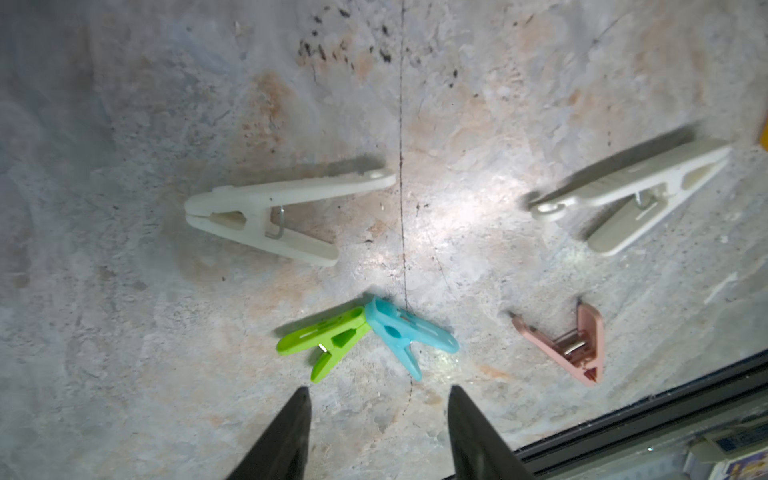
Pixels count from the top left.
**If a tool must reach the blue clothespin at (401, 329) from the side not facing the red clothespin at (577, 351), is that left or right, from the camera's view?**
left

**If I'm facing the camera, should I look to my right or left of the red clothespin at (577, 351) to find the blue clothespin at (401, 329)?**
right

